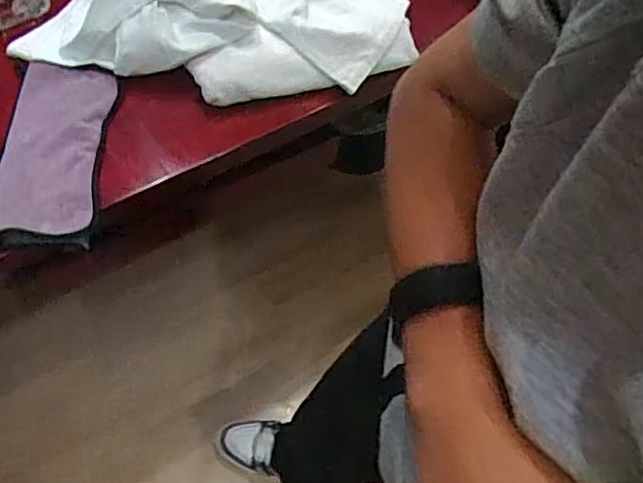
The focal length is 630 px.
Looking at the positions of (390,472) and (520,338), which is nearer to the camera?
(520,338)

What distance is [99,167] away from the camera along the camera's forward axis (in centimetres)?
76.9

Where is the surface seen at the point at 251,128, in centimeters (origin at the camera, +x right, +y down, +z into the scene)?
(-9.7, -15.4, 83.4)

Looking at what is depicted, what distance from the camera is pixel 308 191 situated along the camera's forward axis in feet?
5.06

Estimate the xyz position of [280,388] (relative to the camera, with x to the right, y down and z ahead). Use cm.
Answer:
(-10.1, 32.3, 144.7)

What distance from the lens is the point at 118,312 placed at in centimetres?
141.8

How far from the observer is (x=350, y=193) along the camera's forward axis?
1575 millimetres

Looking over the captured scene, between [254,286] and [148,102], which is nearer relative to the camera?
[148,102]

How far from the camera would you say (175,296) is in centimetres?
146.7

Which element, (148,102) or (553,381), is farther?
(148,102)

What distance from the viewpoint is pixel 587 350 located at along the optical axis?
30.6 centimetres

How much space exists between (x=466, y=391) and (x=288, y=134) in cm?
57.5

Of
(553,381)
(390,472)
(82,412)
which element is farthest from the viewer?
(82,412)

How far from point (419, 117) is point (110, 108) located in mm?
495

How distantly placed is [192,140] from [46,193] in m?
0.20

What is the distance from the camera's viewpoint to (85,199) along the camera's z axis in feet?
2.42

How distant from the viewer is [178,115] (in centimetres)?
82.2

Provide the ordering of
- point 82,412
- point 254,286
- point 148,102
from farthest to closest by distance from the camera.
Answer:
point 254,286 → point 82,412 → point 148,102

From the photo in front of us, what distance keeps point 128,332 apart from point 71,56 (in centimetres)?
73.1

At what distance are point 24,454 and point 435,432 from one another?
3.927ft

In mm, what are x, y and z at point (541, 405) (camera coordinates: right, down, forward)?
(99, 74, 320)

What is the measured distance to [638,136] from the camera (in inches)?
10.03

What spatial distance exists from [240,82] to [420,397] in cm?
59.0
